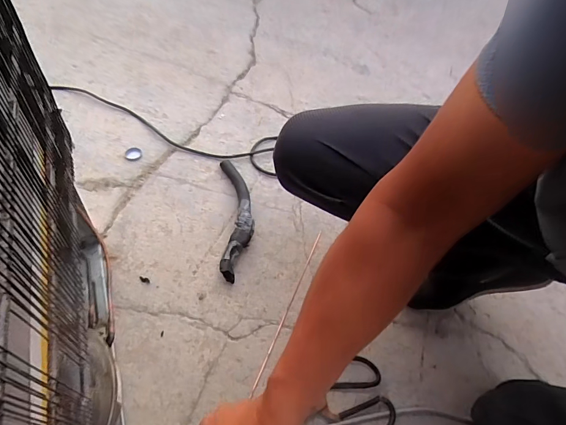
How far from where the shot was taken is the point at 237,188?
0.78m

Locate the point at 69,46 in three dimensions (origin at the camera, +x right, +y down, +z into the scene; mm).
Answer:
(-679, -528, 1030)

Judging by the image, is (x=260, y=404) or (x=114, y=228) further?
(x=114, y=228)

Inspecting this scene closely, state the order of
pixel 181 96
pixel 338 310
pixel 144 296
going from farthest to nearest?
1. pixel 181 96
2. pixel 144 296
3. pixel 338 310

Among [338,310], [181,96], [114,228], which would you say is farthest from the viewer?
[181,96]

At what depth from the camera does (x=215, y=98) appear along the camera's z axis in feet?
3.18

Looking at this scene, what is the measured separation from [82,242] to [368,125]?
524 millimetres

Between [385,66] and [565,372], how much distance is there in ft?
3.21

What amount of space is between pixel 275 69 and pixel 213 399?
0.94 m

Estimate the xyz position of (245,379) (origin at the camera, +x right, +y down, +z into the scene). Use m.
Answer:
(-0.062, 0.267, 0.550)

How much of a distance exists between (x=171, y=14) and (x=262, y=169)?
81.6 centimetres

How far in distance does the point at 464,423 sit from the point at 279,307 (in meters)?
0.33

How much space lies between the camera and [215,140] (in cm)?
86.9

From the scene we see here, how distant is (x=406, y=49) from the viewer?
1.30 meters

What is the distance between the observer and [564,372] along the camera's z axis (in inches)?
25.93

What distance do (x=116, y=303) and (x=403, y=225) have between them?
510mm

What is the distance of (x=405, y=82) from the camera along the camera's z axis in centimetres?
121.9

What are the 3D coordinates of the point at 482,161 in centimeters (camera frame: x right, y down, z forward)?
(14.2, -3.6, 26.6)

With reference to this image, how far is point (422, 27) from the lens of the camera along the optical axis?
1489 millimetres

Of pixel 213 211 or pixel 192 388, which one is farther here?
pixel 213 211

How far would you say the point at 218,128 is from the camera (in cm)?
89.7

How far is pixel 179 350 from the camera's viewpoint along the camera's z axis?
55.9cm

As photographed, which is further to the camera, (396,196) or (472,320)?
(472,320)
